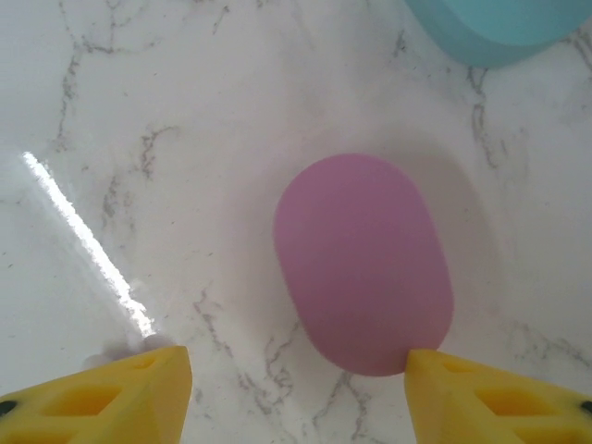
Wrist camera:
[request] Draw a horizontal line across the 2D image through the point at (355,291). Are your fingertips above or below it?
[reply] below
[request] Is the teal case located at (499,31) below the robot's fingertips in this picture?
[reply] no
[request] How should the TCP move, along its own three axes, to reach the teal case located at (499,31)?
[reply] 47 millimeters right, 76 millimeters up and 29 millimeters forward
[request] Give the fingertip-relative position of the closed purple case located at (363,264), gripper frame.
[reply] 16 millimeters right, 24 millimeters up and 10 millimeters forward
